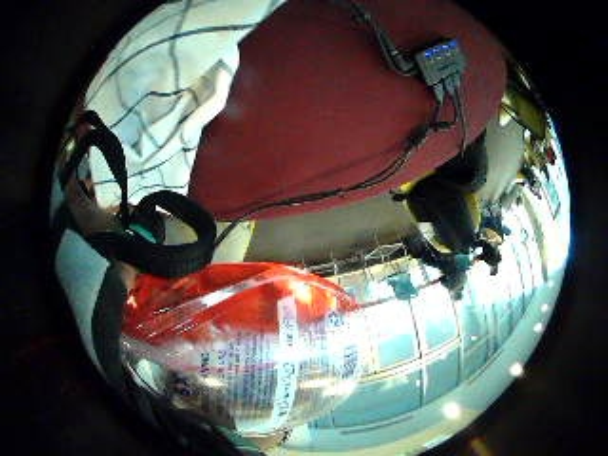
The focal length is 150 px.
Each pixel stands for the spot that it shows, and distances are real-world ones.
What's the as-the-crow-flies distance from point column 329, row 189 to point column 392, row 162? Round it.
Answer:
Approx. 10 centimeters.
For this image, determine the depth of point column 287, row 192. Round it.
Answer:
Approx. 21 centimeters.
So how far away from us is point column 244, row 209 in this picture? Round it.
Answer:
Approx. 23 centimeters.
